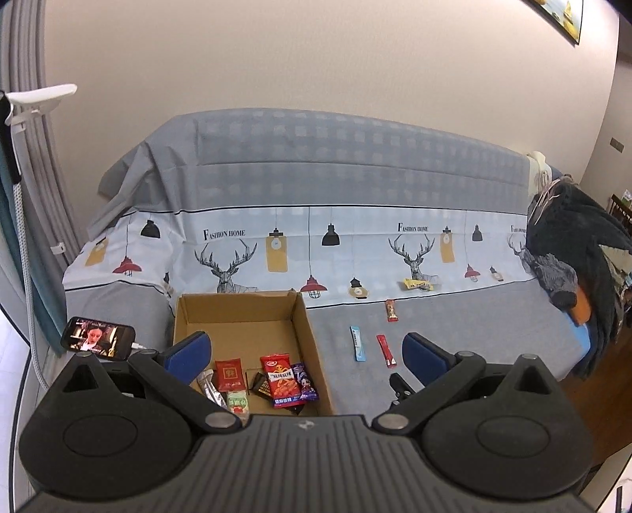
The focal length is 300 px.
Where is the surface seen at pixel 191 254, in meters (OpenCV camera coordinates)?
(-0.338, -0.030, 0.795)

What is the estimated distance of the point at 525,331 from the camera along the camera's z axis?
0.830m

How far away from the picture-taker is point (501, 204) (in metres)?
1.056

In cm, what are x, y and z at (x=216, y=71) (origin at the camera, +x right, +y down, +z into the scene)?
(-28.2, -58.4, 71.8)

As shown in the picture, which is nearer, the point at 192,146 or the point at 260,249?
the point at 192,146

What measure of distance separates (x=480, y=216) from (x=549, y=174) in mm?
581

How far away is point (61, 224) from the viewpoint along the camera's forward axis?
30.55 inches

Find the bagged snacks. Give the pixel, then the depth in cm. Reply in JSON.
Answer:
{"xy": [283, 381], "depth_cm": 59.2}

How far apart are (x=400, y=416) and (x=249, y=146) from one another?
0.805m

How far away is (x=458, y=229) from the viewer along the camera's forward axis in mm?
1021

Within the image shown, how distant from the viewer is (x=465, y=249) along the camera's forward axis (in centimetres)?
103.5

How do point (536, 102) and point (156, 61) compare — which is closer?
point (156, 61)

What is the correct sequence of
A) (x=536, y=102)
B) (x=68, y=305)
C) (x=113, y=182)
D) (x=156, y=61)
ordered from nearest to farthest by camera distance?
(x=68, y=305) → (x=156, y=61) → (x=113, y=182) → (x=536, y=102)

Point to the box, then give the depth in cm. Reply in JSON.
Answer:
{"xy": [304, 316], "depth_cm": 65.4}

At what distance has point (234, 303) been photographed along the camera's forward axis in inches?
26.36

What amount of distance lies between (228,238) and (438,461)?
84.0 centimetres

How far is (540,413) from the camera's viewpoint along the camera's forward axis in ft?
0.164

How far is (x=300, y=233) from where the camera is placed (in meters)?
0.886

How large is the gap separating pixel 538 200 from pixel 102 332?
5.670 ft
